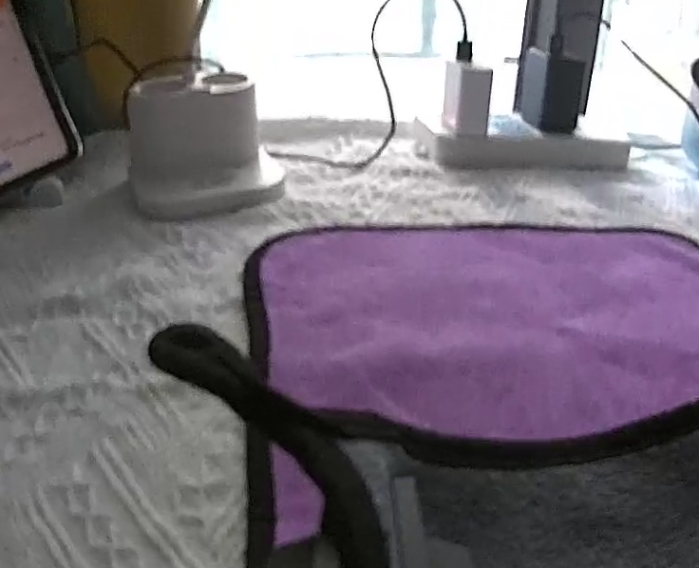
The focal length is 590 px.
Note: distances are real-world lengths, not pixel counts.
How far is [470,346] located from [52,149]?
337 millimetres

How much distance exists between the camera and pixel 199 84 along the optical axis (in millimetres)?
385

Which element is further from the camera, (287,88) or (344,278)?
(287,88)

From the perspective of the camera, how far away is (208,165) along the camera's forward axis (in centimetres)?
39.4

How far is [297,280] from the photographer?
11.52 inches

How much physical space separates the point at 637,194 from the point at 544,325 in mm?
237

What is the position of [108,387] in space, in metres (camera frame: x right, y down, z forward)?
(-0.102, 0.041, 0.227)

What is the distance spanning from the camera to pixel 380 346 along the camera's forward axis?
25.1 cm

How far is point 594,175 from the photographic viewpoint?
18.12 inches

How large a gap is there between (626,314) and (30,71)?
44.0 cm

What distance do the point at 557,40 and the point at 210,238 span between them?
325mm

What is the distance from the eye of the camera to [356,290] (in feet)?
0.94

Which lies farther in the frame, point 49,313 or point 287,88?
point 287,88

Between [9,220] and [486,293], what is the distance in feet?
1.04

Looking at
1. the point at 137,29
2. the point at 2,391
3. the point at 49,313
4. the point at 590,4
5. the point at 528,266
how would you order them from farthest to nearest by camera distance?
1. the point at 590,4
2. the point at 137,29
3. the point at 528,266
4. the point at 49,313
5. the point at 2,391

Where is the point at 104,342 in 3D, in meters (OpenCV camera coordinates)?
(-0.113, 0.025, 0.252)

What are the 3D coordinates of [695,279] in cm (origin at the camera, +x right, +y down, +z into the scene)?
(21.3, -0.8, 31.4)

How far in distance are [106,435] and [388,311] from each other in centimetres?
13.9

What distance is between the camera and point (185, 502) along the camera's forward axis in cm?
18.2

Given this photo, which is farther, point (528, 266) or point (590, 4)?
point (590, 4)

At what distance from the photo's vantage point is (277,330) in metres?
0.26

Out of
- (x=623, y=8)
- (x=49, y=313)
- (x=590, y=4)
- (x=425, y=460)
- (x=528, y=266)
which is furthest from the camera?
(x=623, y=8)

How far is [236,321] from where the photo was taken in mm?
269
